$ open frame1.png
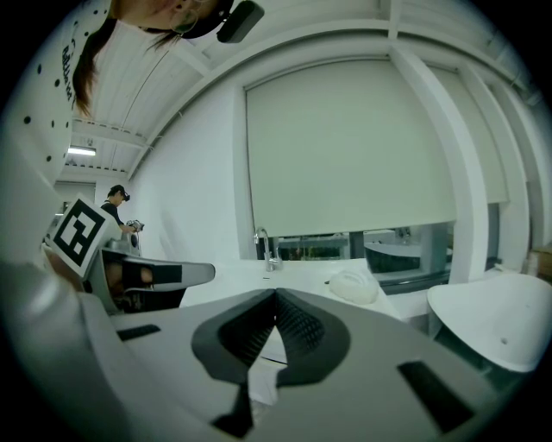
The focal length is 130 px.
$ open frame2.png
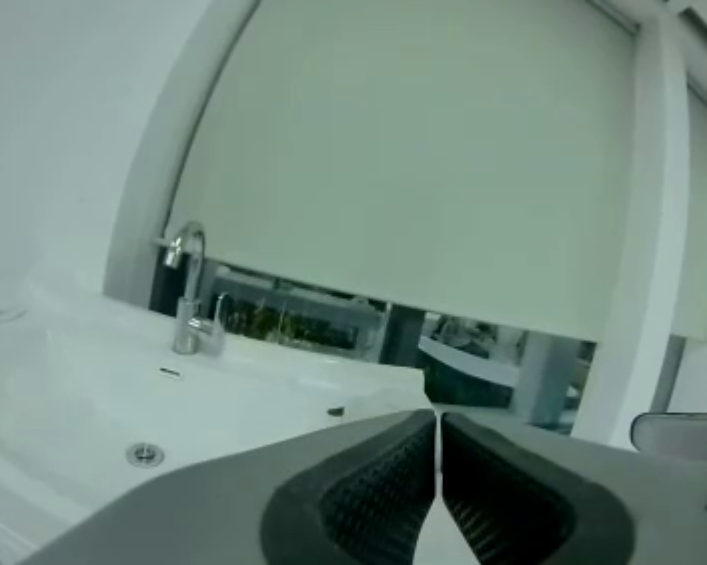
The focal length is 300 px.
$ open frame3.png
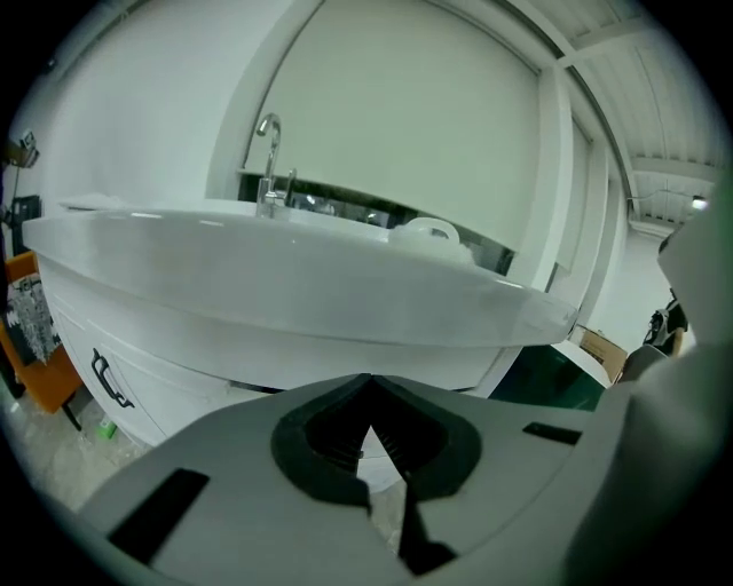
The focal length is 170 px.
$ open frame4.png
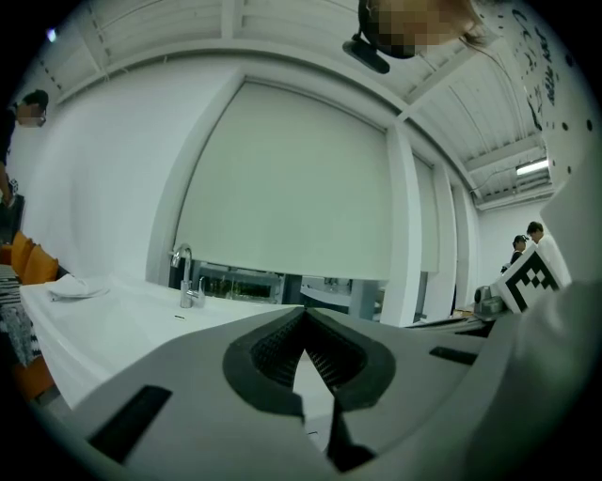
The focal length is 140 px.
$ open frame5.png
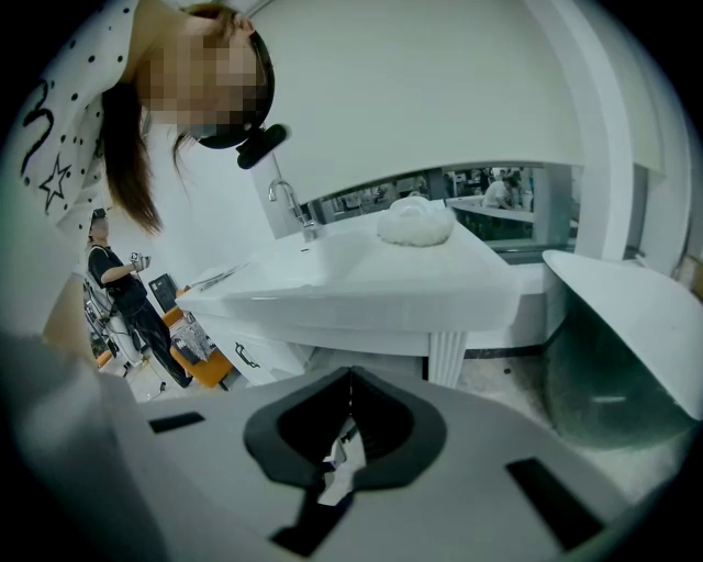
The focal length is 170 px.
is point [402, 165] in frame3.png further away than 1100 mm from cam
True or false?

false

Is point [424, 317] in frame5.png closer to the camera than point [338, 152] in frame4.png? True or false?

true

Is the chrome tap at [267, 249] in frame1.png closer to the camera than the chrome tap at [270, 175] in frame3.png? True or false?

false

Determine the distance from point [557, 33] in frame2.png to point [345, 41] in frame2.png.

867 mm

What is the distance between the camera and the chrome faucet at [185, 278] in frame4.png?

452 mm

